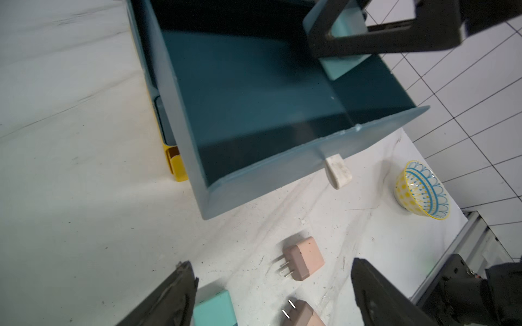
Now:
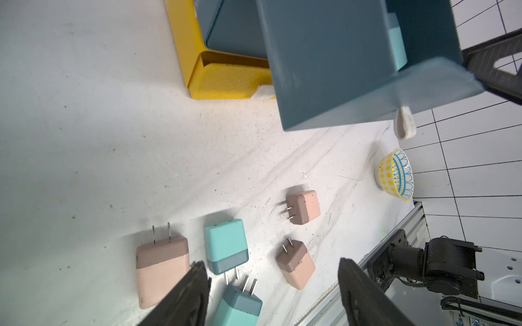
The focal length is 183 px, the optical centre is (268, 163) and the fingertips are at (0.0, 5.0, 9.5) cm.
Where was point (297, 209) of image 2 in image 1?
[294, 263]
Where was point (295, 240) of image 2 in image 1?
[300, 300]
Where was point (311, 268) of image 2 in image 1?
out of view
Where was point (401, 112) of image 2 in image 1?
[327, 163]
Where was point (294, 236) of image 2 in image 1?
[300, 295]
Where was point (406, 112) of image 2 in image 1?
[333, 161]
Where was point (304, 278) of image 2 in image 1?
out of view
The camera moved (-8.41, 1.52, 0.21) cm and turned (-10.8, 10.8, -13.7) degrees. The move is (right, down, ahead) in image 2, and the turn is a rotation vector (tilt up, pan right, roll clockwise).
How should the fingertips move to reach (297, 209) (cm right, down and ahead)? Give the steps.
In image 1: (294, 263)
Lens distortion: small
Corrected for the turn = (294, 263) rotated by (10.8, -10.8, 13.7) degrees = (240, 221)
Disparity in x = 240 - 297 = -57 px
Pixels from centre = 240 - 268 = -28 px
Depth = (focal length · move right - pixels from centre · move ahead) / disparity = (183 · (-8.41) - (-28) · 0.21) / (-57) = (-1539.03 - (-5.88)) / (-57) = -1533.15 / (-57) = 26.9 cm
Right of the camera ≈ 4.2 cm
Down from the camera ≈ 6.4 cm
Offset = (right, down, depth) - fingertips = (4.2, 6.4, 26.9) - (0.0, 5.0, 9.5) = (4.2, 1.4, 17.4) cm
Is that point where the fingertips would close? no
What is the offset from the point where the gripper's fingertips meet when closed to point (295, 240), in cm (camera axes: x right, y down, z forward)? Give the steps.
In image 1: (300, 300)
Lens distortion: small
Corrected for the turn = (300, 300) rotated by (10.8, -10.8, 13.7) degrees = (238, 252)
Disparity in x = 238 - 295 = -57 px
Pixels from centre = 238 - 268 = -30 px
Depth = (focal length · move right - pixels from centre · move ahead) / disparity = (183 · (-8.41) - (-30) · 0.21) / (-57) = (-1539.03 - (-6.3)) / (-57) = -1532.73 / (-57) = 26.9 cm
Right of the camera ≈ 4.0 cm
Down from the camera ≈ 10.6 cm
Offset = (right, down, depth) - fingertips = (4.0, 10.6, 26.9) - (0.0, 5.0, 9.5) = (4.0, 5.6, 17.4) cm
Is that point where the fingertips would close? no
